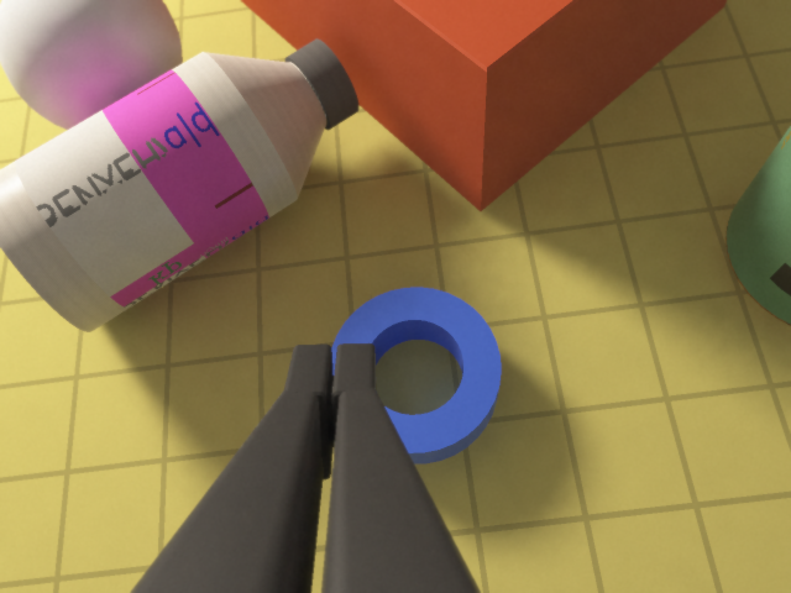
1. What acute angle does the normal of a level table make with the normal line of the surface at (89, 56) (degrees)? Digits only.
51
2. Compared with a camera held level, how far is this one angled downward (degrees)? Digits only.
66
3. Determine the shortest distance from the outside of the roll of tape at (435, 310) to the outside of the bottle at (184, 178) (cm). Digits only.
4.8
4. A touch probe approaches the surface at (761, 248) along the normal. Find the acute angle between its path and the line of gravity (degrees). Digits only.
90
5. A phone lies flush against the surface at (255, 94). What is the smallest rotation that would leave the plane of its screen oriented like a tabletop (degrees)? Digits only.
41
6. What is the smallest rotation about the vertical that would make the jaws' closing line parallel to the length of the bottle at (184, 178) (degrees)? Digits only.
34
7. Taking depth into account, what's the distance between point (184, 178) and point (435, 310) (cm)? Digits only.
9.1
